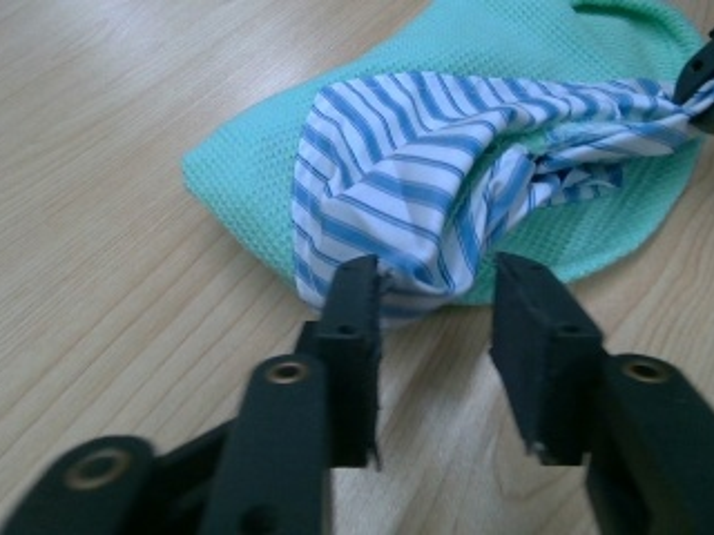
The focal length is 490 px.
farther item, the point at [523, 297] vs the point at [587, 299] ... the point at [587, 299]
the point at [275, 132] camera range ... 15 cm
the point at [668, 511] ↔ the point at [5, 203] distance ... 24 cm
nearer item, the point at [489, 210] vs the point at [5, 203] ... the point at [489, 210]
measured depth of the point at [668, 511] ... 5 cm
the point at [554, 353] range from camera ... 7 cm
3D distance between the point at [489, 210] and the point at [275, 132] ... 8 cm
